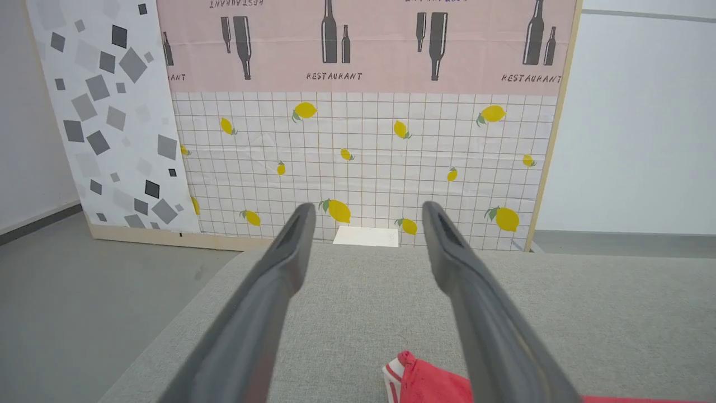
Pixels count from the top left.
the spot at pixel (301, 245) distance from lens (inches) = 3.5
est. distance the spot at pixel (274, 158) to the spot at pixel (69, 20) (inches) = 33.0
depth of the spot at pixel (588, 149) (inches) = 39.6
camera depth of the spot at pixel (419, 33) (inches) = 31.0
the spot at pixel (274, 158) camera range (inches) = 38.0
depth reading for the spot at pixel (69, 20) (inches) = 34.0
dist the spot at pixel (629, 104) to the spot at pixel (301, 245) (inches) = 53.5
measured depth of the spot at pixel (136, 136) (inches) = 39.1
